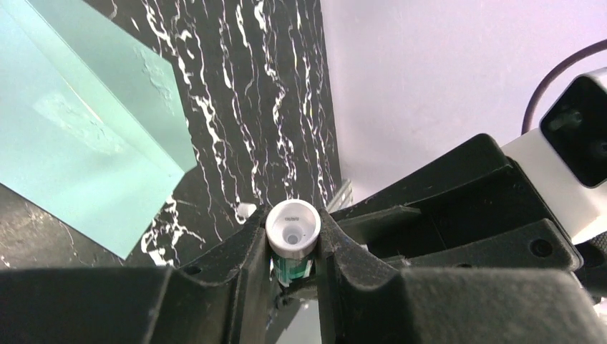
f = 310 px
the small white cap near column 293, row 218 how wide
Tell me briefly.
For the small white cap near column 293, row 218, the width is 0.020 m.
